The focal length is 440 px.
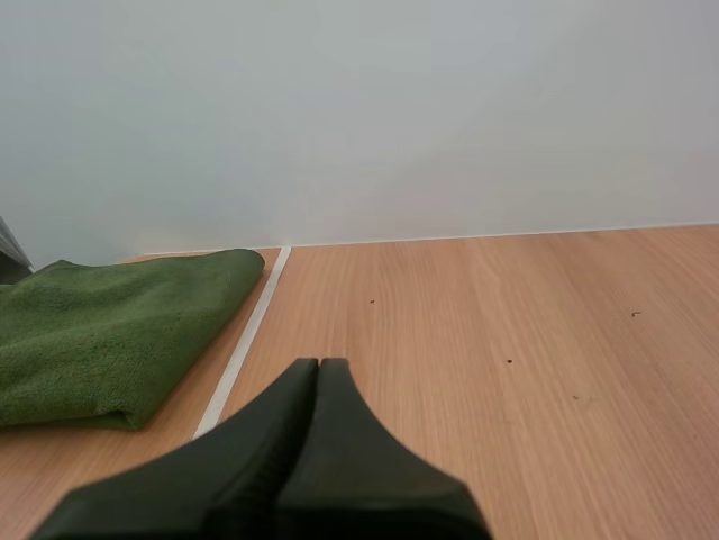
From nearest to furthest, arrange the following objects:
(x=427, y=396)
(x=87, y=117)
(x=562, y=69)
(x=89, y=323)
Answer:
(x=427, y=396) < (x=89, y=323) < (x=562, y=69) < (x=87, y=117)

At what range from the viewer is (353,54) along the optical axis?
39.2 cm

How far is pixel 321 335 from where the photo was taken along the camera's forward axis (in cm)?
36.0

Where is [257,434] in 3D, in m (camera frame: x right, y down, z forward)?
(-0.019, 0.029, 0.075)

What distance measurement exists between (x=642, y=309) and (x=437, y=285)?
16.7 cm

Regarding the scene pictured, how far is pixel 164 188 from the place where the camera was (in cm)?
47.7

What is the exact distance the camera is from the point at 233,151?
449 mm

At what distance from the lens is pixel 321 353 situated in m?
0.339

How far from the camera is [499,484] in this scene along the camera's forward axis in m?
0.234

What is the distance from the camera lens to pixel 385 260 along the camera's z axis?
457 mm

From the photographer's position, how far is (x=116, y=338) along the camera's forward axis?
1.024 ft

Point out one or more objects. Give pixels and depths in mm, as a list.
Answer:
- towel [102, 331]: 320 mm

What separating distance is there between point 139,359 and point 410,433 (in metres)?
0.192

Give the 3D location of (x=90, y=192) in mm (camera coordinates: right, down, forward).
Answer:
(-312, -84, 487)

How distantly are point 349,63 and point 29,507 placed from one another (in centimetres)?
39.8

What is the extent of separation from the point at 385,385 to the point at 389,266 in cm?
16.5

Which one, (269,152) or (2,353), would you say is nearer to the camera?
(2,353)

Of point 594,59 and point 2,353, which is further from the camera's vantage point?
point 594,59
